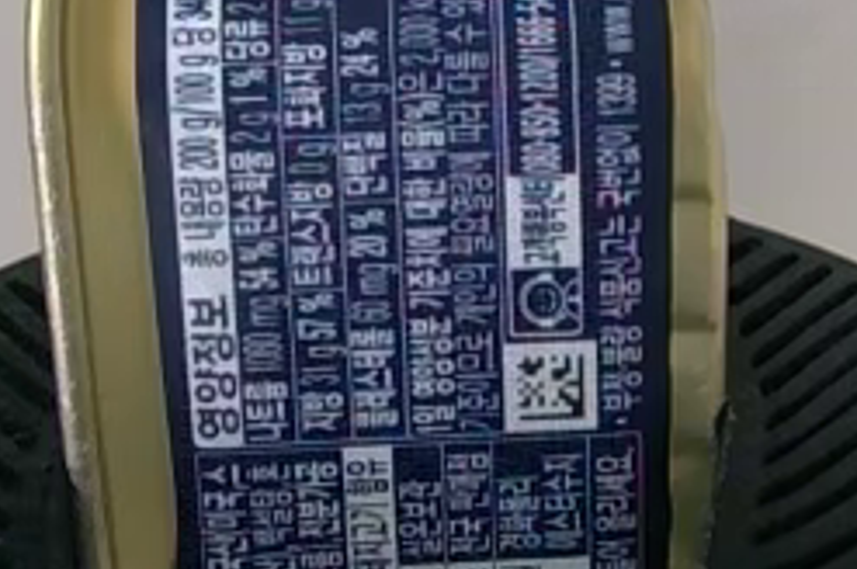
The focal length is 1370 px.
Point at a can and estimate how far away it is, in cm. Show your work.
Pixel: (414, 362)
Endpoints: (72, 458), (721, 397)
Apparent size = √((721 - 72)² + (458 - 397)²) = 652 px
Real size ≈ 4.4 cm
Depth = focal length × real size / apparent size = 1370 × 4.4 / 652 = 9.2 cm
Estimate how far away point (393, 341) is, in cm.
9.2
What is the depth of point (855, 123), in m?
0.408
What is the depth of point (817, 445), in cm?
9.0
